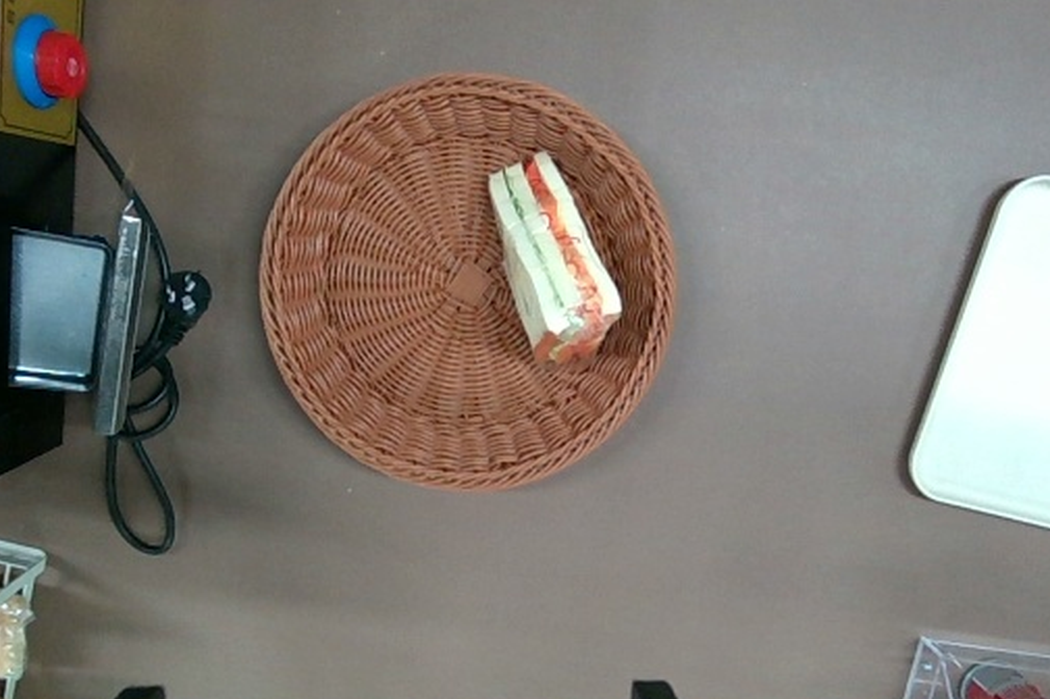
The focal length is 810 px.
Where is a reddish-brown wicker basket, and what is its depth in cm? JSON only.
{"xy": [389, 317], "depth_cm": 60.1}
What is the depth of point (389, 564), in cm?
65.0
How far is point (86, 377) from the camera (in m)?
0.557
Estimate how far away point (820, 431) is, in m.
0.639
